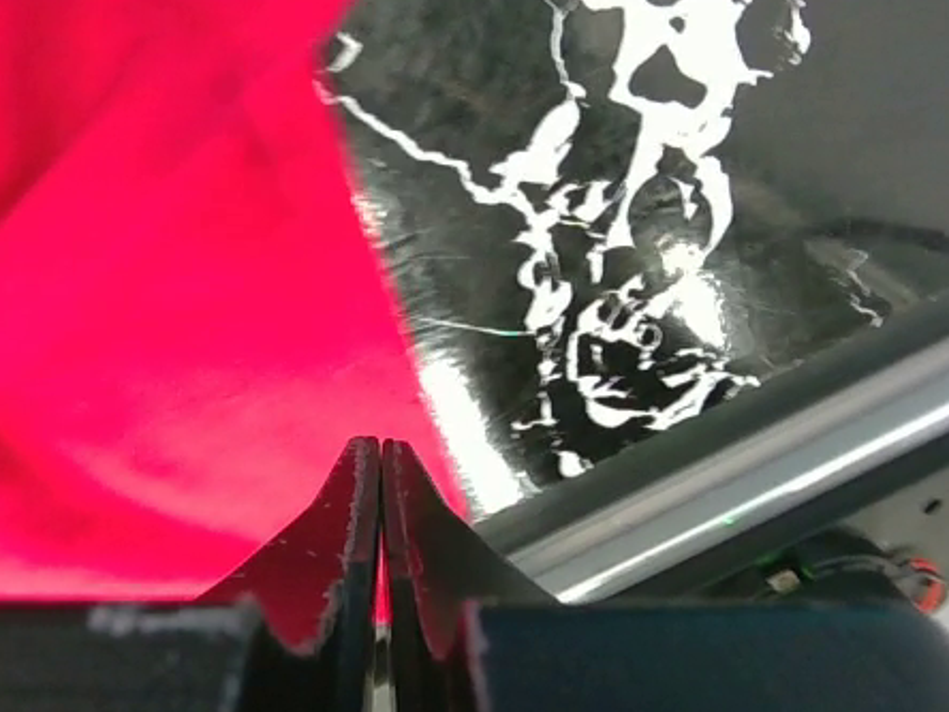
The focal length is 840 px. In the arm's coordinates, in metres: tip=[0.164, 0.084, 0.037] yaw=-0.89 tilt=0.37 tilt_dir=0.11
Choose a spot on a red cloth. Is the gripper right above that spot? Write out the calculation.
Red cloth: pixel (50, 328)
Going straight down, the gripper lands at: (349, 367)
Gap right in the image ≈ -0.055 m
Gap up in the image ≈ 0.019 m
Image right, in the arm's axes = (cos(yaw), sin(yaw)) = (cos(-0.89), sin(-0.89)) = (0.629, -0.777)
Image up, in the arm's axes = (-sin(yaw), cos(yaw)) = (0.777, 0.629)
Move = gap right × image right + gap up × image up = -0.055 × (0.629, -0.777) + 0.019 × (0.777, 0.629) = (-0.020, 0.055) m
Goal = tip + move = (0.164, 0.084) + (-0.020, 0.055) = (0.144, 0.139) m
Length of the move = √((-0.020)² + 0.055²) = 0.059 m
Lined up (within 0.02 m)? 0.059 ≥ 0.02, so no
